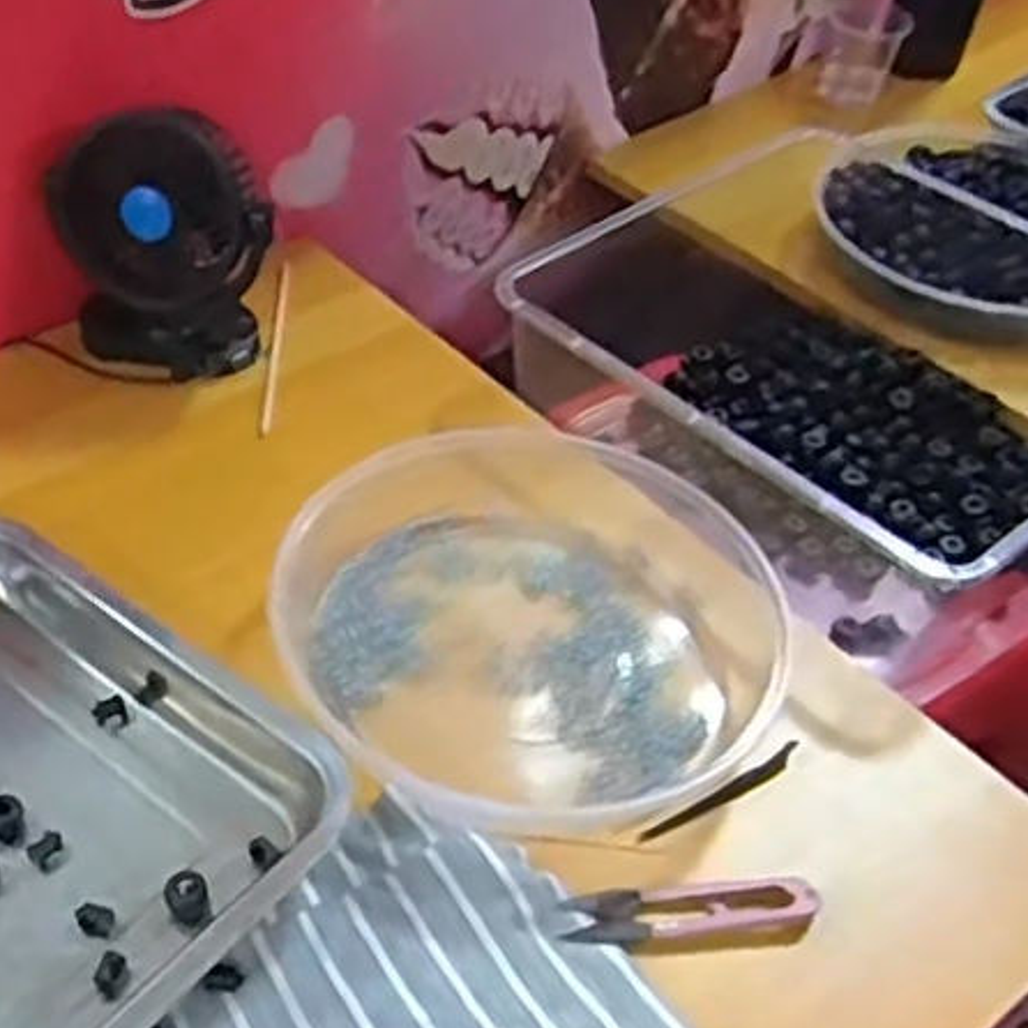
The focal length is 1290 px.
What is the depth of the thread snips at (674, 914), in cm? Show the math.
Edges: (559, 930), (819, 912)
Physical size ≈ 10.4 cm
Size in the image = √((819 − 559)² + (930 − 912)²) = 261 px
Distance = focal length × physical size ÷ size in the image = 1290 × 10.4 ÷ 261 = 51.4 cm
